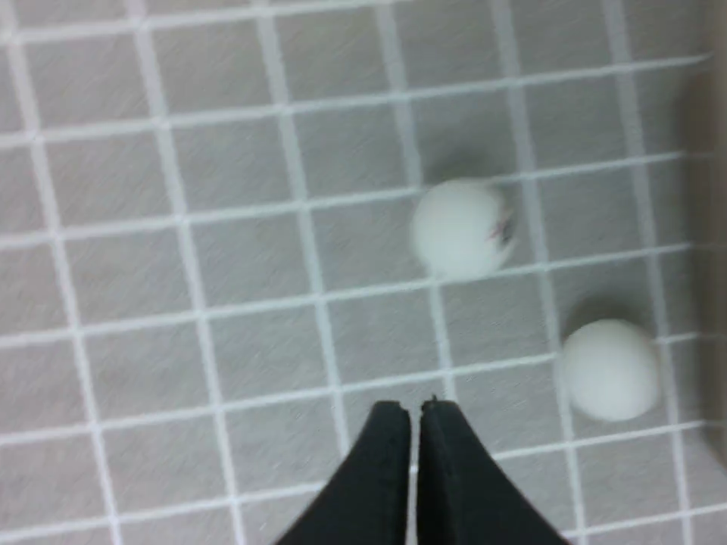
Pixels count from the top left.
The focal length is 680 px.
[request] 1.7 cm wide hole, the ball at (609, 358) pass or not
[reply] no
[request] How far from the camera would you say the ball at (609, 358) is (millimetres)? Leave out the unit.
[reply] 255
